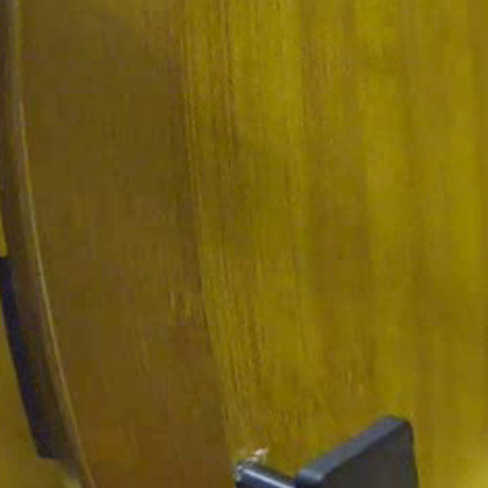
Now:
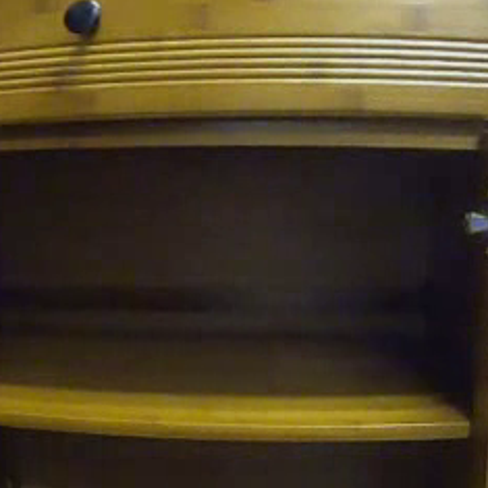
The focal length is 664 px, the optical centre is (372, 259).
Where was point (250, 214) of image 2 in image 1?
hidden
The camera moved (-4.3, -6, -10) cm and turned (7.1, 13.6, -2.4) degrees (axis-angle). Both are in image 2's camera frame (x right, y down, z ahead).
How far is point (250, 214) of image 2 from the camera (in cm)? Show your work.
In image 1: hidden, so can't triangulate
Depth by eye ≈ 81.5 cm
